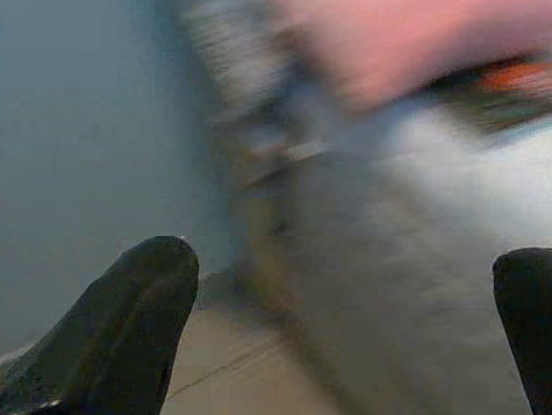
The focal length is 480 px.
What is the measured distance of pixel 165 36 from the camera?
2.752ft

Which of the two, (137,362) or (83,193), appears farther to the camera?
(83,193)

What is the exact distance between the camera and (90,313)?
70 millimetres

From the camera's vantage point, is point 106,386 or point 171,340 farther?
point 171,340

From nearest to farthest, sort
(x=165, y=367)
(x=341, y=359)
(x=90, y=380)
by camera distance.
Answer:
(x=90, y=380)
(x=165, y=367)
(x=341, y=359)

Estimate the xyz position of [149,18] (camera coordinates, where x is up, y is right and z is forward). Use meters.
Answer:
(0.317, -0.211, 0.820)

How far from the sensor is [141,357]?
0.073 meters

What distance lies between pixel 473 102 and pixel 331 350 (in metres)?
0.466

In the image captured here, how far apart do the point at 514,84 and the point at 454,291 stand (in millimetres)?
289

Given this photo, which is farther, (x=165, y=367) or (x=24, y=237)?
(x=24, y=237)

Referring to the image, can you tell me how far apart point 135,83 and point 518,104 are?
61.6 centimetres

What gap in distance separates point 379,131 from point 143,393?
52.5 cm

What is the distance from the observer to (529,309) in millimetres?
85

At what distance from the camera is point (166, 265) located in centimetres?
8.6

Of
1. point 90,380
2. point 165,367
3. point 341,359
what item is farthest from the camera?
point 341,359

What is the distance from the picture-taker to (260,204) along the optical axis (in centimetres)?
81.8

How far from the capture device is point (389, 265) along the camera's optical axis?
1.686 feet

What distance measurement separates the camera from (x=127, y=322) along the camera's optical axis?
0.069m

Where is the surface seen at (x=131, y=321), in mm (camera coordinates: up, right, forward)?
(-17, -21, 70)

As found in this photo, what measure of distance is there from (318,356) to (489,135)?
20.03 inches

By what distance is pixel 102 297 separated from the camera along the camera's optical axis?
0.241 ft

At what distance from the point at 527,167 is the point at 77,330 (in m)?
0.492

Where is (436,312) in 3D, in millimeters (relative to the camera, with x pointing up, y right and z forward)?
(-104, 158, 458)
